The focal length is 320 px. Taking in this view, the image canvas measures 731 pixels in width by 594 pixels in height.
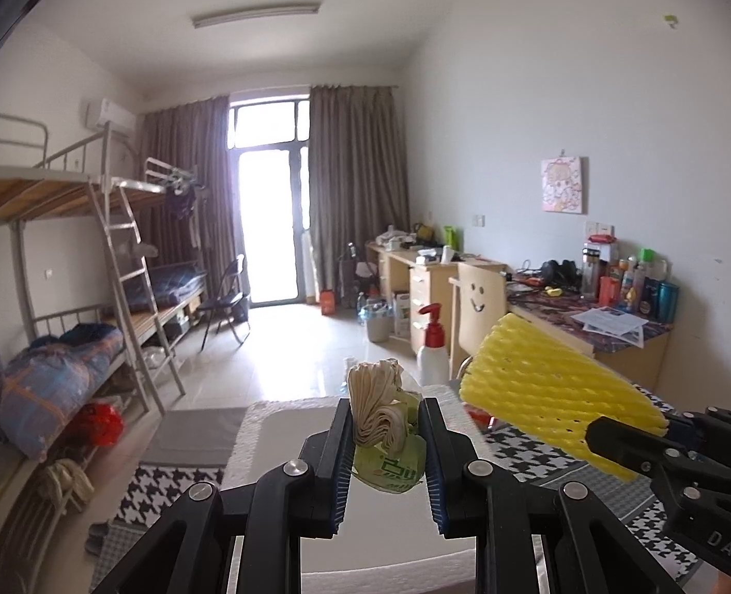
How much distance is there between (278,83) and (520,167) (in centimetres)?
309.6

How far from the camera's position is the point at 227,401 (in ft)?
6.023

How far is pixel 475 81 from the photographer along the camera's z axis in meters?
1.942

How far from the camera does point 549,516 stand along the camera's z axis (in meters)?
0.053

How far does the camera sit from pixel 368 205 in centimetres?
372.8

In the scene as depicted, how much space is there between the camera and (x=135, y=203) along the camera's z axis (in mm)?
2315

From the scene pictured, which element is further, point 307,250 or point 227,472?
point 307,250

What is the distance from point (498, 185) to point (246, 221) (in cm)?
287.7

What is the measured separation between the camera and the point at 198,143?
3.124 m

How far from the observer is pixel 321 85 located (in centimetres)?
326.9

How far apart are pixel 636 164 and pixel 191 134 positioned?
4140 mm

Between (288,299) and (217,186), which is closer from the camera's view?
(217,186)

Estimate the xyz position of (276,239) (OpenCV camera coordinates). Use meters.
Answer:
(-1.085, -0.717, 3.759)

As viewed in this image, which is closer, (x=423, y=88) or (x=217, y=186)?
(x=423, y=88)

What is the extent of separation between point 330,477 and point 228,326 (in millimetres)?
3496

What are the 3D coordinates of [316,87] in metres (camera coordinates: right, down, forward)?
(-0.634, -2.578, 3.267)

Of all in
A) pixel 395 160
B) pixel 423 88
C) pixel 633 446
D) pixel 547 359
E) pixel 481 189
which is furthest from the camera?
pixel 395 160

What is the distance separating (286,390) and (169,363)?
849 mm

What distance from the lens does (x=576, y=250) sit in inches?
52.58

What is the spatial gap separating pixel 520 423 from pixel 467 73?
9.033ft

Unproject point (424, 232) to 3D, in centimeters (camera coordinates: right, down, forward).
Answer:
(57.3, -64.0, 305.3)

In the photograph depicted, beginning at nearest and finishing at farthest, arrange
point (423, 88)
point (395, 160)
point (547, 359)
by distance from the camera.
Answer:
point (547, 359) → point (423, 88) → point (395, 160)

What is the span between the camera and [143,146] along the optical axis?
295.4 centimetres
